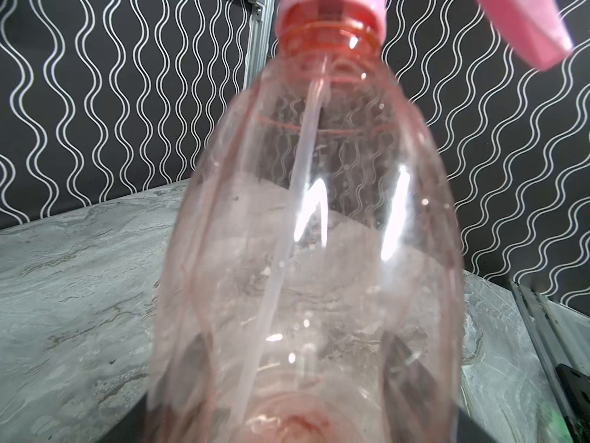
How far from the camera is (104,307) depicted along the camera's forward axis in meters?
0.277

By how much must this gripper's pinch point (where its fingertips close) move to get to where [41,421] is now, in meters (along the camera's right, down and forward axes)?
(-0.192, 0.094, 0.099)

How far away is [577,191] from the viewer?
1.403 feet

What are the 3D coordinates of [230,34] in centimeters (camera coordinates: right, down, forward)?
(-14.0, -37.9, 51.9)

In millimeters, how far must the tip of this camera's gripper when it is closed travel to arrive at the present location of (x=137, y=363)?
222

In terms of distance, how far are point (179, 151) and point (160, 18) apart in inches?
8.45

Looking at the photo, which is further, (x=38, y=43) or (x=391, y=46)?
(x=391, y=46)

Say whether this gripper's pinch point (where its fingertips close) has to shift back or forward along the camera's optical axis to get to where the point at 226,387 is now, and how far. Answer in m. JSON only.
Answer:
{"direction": "back", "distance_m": 0.028}

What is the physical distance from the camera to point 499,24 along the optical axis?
2.32 inches

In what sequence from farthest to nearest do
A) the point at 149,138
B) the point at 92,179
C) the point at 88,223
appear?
the point at 149,138 → the point at 92,179 → the point at 88,223

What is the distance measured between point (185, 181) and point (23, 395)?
389mm

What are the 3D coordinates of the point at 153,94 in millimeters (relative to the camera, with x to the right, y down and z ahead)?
(-251, -211, 432)

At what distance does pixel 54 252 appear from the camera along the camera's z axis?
12.59 inches

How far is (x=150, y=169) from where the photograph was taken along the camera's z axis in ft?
1.580

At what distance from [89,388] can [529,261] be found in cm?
71.0

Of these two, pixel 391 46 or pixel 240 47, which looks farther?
pixel 240 47

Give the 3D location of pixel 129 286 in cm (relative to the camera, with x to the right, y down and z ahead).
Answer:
(-19.9, 7.3, 30.6)

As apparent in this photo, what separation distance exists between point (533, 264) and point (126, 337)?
696 mm

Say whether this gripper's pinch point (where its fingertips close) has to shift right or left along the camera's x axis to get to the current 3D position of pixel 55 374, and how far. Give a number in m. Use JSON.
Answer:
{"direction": "left", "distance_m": 0.206}

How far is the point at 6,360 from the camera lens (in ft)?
0.724

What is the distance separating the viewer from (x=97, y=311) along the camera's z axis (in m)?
0.272

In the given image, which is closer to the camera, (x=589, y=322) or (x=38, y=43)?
(x=38, y=43)

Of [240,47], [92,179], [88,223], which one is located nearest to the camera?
[88,223]

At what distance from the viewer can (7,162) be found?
321mm

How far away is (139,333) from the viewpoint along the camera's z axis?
264 millimetres

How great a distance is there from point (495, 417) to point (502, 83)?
1.559 feet

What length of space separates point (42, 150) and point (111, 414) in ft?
1.113
